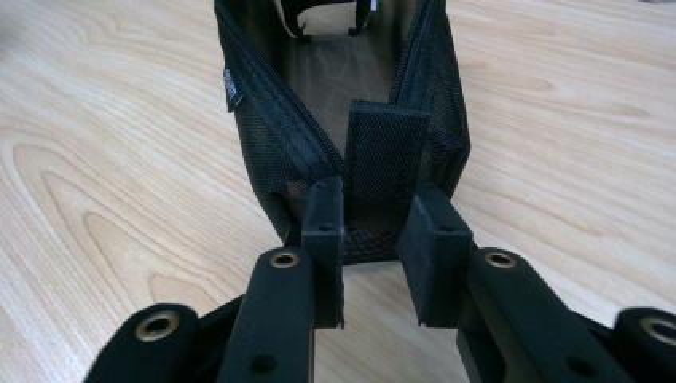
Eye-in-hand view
I want to know how far the pouch seen at <263, 120> is from the camera. Answer in cm.
Approx. 9.7 cm
I want to know how far the point at <26, 142> is from the camera. Answer in cm.
Approx. 21.5 cm
I want to know how far the point at <381, 56> is from the camera. Answer in cm.
Approx. 23.6 cm
I want to know how far the point at <338, 94> is from the camera. Answer in cm.
Approx. 21.6 cm
I want to know how far the point at <82, 351> is from the camera. Answer in cm.
Approx. 13.4 cm
I want to know how far the point at <517, 118> is from the camera. Answer in cm.
Approx. 19.5 cm
How far off is the point at <574, 27> from whoever took this picture (cm)?
Approx. 25.0 cm
How far into the scene is the point at <668, 120>, counting from the camera (cm)?
Approx. 18.7 cm
